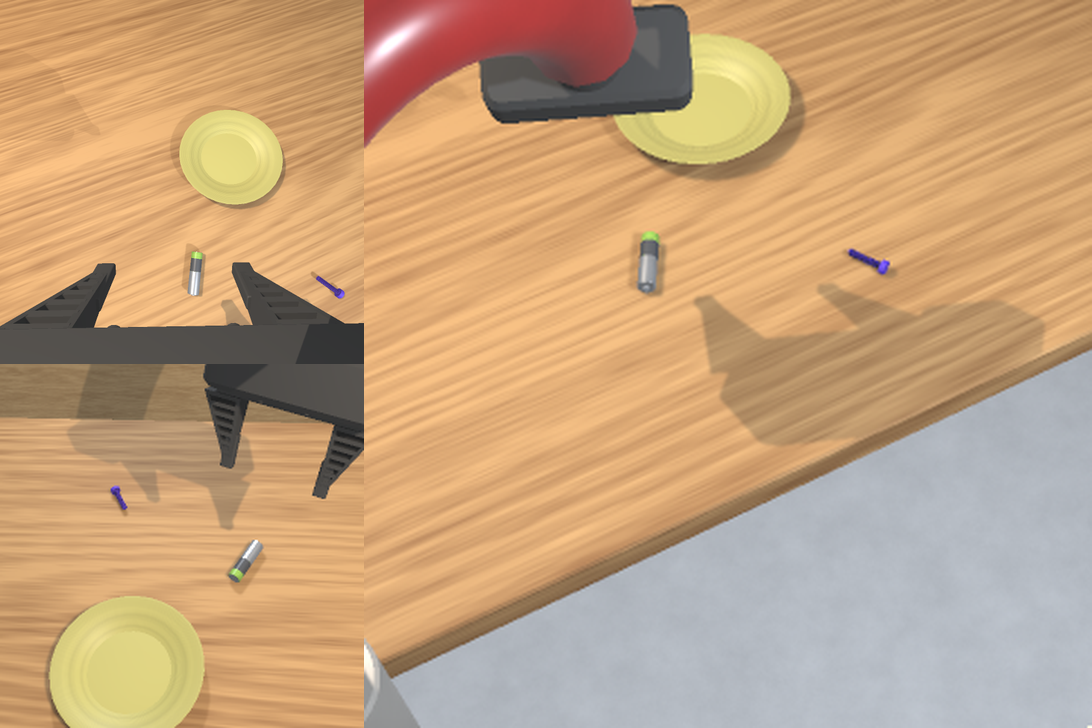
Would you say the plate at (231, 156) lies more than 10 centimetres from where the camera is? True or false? True.
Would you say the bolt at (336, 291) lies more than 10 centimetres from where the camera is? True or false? True.
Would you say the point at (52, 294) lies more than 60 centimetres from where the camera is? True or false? False.
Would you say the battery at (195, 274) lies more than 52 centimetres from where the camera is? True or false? False.
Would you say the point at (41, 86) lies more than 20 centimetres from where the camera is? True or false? True.
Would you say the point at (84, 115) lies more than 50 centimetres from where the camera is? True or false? False.
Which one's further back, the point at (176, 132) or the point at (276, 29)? The point at (276, 29) is more distant.
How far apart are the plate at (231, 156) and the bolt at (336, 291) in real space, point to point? Straight line: 21.9 centimetres.
